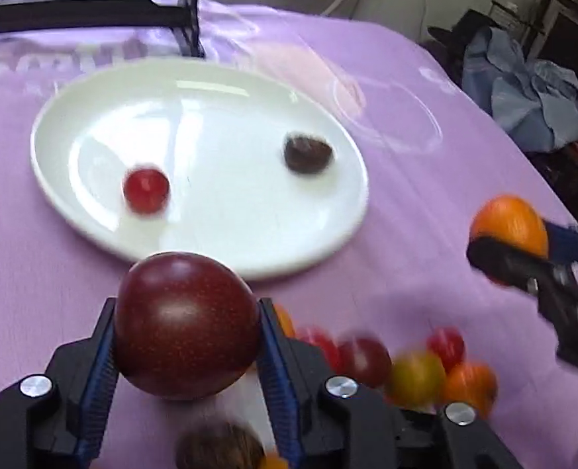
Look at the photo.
Find a dark red plum and give the pixel. Format: JSON Answer: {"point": [185, 325]}
What is the Euclidean distance between the white plate seen at <74, 131> and the spot at pixel <72, 280> in mm? Format: JSON Answer: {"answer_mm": 133}
Can the camera see the orange right now? Format: JSON Answer: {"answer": true}
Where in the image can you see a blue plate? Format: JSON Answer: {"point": null}
